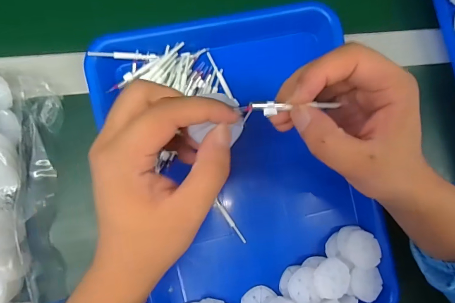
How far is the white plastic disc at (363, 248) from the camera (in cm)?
32.6
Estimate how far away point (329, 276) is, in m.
0.312
